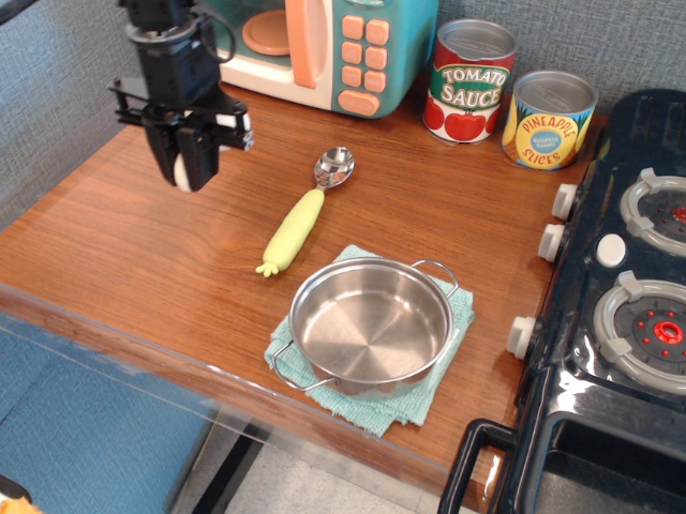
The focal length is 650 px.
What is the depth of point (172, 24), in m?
0.381
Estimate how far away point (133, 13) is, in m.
0.378
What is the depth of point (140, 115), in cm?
44.2
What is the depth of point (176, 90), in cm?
40.6
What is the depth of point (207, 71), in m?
0.425
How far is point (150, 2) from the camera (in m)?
0.373
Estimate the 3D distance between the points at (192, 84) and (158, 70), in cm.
2.2
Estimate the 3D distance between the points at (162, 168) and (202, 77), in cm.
7.2
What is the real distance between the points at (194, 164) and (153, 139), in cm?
3.2
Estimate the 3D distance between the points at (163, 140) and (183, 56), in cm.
6.4
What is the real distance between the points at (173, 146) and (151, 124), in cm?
2.5
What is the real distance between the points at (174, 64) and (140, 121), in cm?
6.7
